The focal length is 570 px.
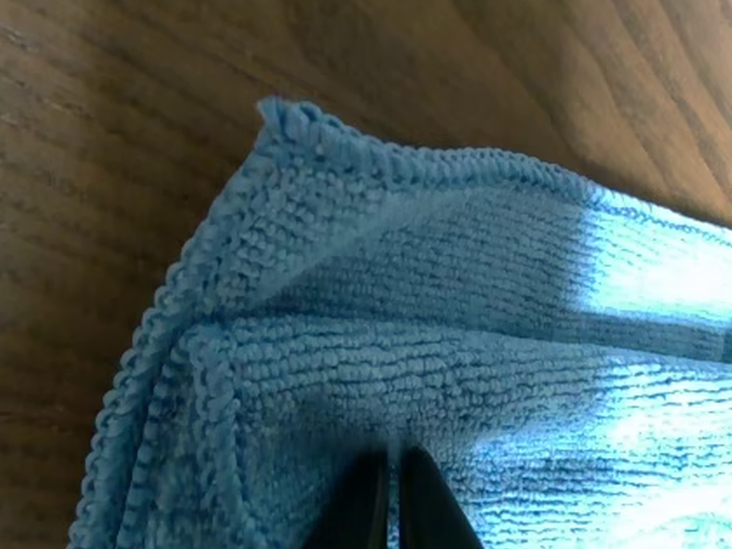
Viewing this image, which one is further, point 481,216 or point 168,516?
point 481,216

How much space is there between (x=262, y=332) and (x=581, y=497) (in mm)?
82

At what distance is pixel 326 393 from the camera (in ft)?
0.268

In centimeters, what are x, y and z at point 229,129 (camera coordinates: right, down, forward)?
(-1.7, -1.9, 7.3)

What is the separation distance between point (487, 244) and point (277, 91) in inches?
1.73

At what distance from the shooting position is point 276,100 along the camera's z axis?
72 mm

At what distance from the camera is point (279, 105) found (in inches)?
2.84

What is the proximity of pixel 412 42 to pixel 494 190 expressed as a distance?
2.7 centimetres

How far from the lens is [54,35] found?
0.062 metres

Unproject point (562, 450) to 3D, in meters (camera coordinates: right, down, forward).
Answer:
(0.040, 0.035, 0.112)

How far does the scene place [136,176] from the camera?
0.069 m

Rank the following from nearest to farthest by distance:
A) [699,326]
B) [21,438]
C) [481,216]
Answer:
[21,438] < [481,216] < [699,326]

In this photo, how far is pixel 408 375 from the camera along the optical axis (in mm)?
88

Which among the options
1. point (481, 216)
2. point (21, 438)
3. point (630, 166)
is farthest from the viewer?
point (630, 166)

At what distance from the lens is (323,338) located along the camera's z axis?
81 millimetres

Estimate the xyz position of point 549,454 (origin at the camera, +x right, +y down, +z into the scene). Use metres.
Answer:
(0.037, 0.036, 0.111)

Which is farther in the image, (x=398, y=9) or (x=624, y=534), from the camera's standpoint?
(x=624, y=534)

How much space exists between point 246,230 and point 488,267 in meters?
0.046

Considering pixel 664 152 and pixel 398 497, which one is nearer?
pixel 398 497

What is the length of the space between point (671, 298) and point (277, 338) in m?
0.099

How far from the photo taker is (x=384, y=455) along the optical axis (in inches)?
3.51

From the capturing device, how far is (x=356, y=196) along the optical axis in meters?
0.080

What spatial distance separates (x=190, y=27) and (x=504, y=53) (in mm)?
51
